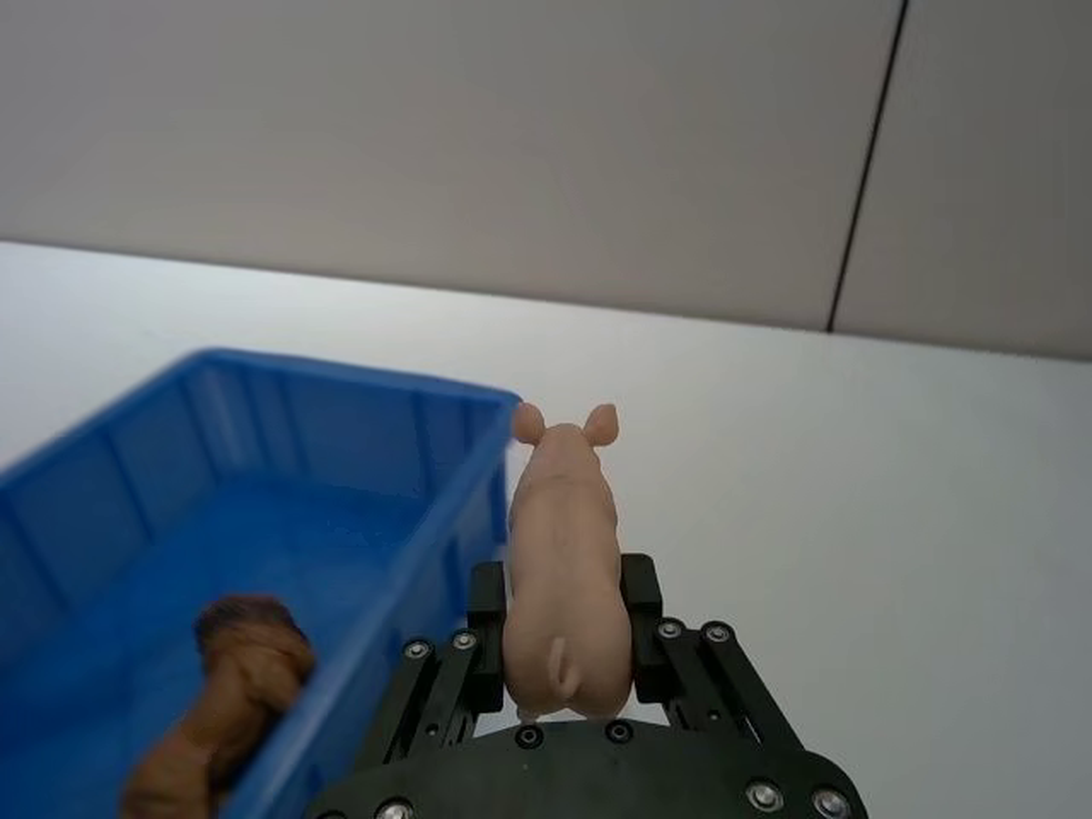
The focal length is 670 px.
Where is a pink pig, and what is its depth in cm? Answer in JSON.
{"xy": [567, 630], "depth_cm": 14.8}
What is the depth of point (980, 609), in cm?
28.4
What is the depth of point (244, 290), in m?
0.565
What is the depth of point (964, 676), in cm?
25.7
